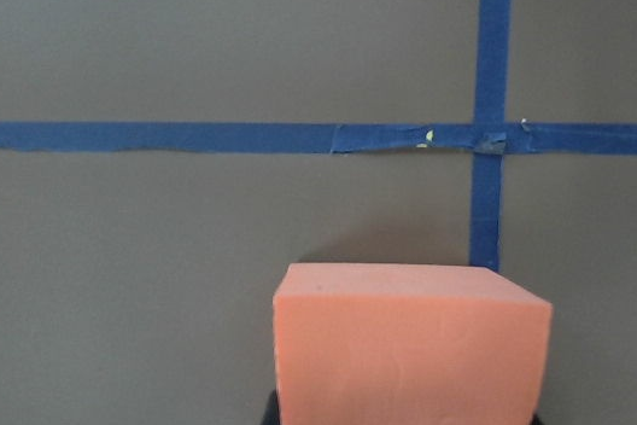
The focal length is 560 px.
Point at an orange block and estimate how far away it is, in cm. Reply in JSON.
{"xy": [410, 365], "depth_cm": 12.5}
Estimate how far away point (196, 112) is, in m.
0.184
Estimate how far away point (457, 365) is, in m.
0.125
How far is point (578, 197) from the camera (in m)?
0.180
